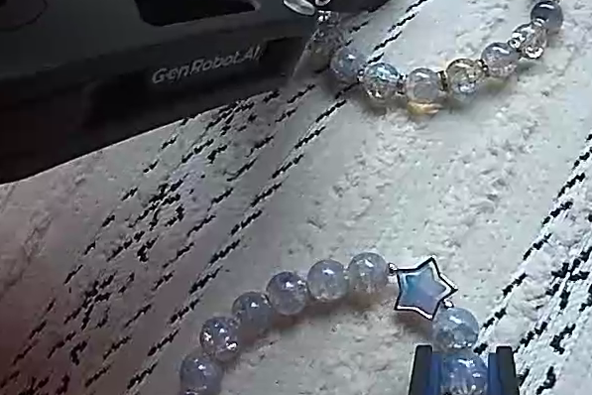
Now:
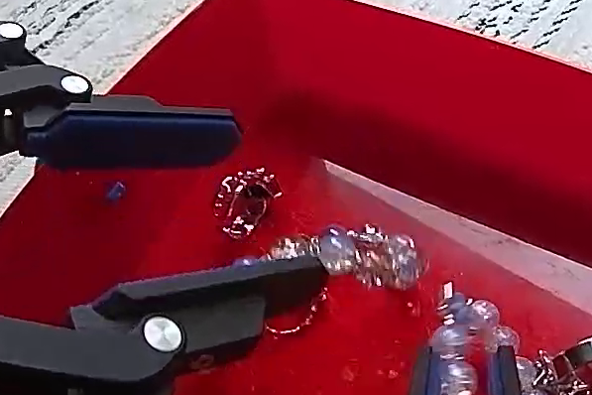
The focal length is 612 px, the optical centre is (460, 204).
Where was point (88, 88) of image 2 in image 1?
moved
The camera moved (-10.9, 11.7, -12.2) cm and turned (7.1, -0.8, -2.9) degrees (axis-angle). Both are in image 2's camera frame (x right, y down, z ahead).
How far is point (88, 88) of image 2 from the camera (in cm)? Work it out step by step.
Match in image 1: it moved, so can't triangulate
Estimated depth: about 12.5 cm
